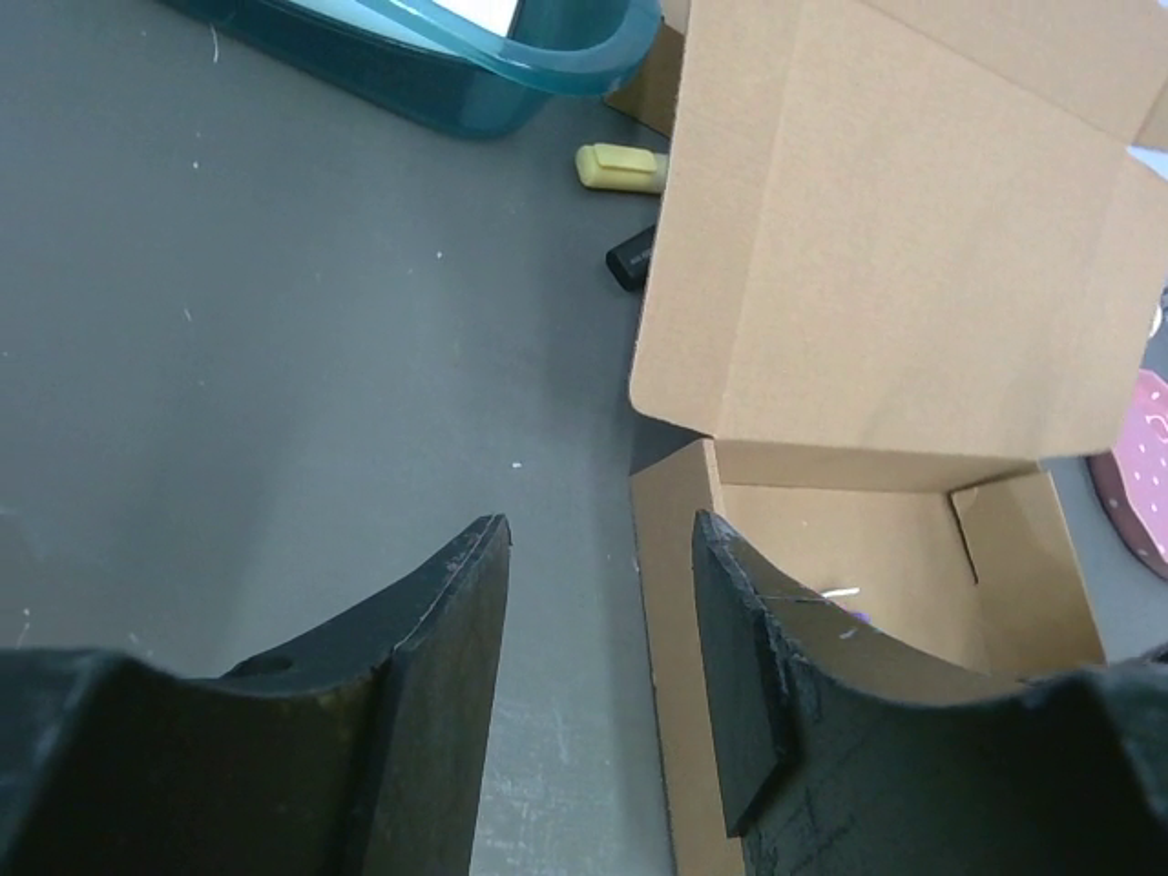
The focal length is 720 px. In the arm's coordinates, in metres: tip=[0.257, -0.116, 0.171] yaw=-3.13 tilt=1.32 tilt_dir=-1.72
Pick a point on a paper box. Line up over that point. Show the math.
Paper box: pixel (909, 256)
Spot straight below the gripper: (394, 625)
Gap right in the picture ~ 0.192 m
Gap up in the picture ~ 0.169 m
Picture right, in the arm's axes = (cos(yaw), sin(yaw)) = (cos(-3.13), sin(-3.13)) = (-1.000, -0.012)
Picture up, in the arm's axes = (-sin(yaw), cos(yaw)) = (0.012, -1.000)
Move = gap right * picture right + gap up * picture up = 0.192 * (-1.000, -0.012) + 0.169 * (0.012, -1.000) = (-0.190, -0.171) m
Target = tip + move = (0.257, -0.116) + (-0.190, -0.171) = (0.067, -0.287) m
Distance to move = sqrt((-0.190)**2 + (-0.171)**2) = 0.256 m
Lined up before moving (within 0.02 m)? 0.256 >= 0.02, so no
